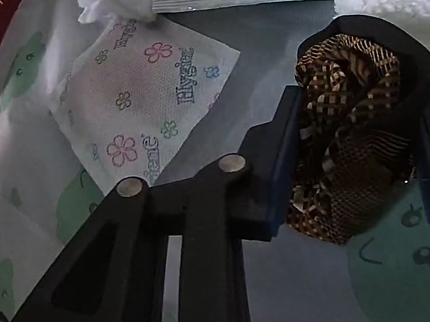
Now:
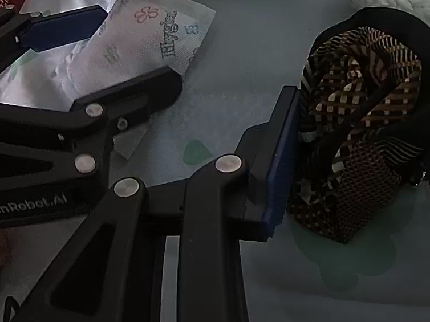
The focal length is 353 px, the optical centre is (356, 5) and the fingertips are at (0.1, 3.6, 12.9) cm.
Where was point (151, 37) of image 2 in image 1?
[166, 81]
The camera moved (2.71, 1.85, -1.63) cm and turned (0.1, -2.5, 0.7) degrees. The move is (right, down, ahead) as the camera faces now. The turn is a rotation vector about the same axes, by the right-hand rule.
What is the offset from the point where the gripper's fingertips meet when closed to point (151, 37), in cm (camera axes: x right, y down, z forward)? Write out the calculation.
In image 1: (166, 81)
Lens distortion: too large to triangulate
Depth: about 15.0 cm
Right of the camera: about -9.9 cm
Down from the camera: about 1.6 cm
Offset = (right, down, depth) - fingertips = (-9.9, 1.6, 15.0) - (0.1, 3.6, 12.9) = (-10.0, -2.0, 2.1) cm
Between the fingers? no
